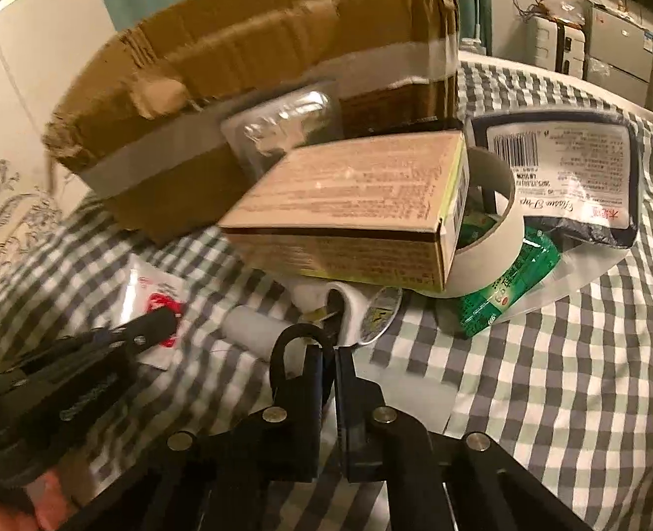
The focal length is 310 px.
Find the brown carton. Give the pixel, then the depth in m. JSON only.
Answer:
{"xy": [357, 201], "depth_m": 0.108}

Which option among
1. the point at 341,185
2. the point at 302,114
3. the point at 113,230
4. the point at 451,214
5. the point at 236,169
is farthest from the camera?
the point at 113,230

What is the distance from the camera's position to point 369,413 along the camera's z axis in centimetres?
7.9

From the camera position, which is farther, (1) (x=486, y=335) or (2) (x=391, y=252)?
(1) (x=486, y=335)

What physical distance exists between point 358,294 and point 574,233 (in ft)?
0.45

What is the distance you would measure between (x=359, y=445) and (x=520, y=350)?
0.10 meters

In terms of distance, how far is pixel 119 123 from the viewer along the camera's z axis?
12.0 centimetres

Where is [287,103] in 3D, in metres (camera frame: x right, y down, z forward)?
(-0.021, -0.090, 0.151)

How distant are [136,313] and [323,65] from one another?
184 millimetres

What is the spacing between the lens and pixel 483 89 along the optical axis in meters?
0.25

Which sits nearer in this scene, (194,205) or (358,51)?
(358,51)

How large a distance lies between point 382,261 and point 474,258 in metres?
0.04

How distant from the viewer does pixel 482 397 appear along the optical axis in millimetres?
119

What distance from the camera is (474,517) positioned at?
0.04 metres

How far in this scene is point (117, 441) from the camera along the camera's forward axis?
0.14 metres

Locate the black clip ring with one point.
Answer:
(298, 345)

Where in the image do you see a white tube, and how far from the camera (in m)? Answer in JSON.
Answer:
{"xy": [253, 328], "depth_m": 0.160}

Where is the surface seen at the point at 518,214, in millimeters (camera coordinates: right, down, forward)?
(86, -23, 116)

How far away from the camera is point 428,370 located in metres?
0.13

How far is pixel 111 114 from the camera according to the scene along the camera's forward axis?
0.11 meters
